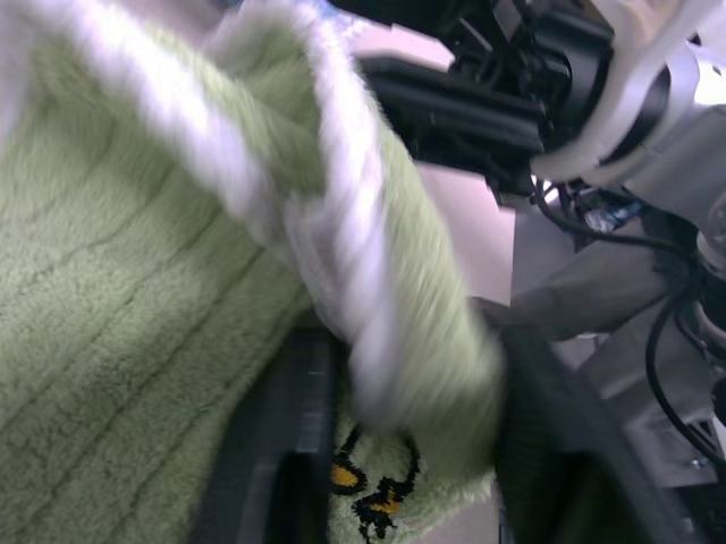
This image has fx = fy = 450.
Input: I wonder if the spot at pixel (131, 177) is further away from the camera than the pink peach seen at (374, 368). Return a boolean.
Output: This image doesn't seem to have a pink peach in it.
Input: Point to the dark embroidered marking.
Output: (374, 496)
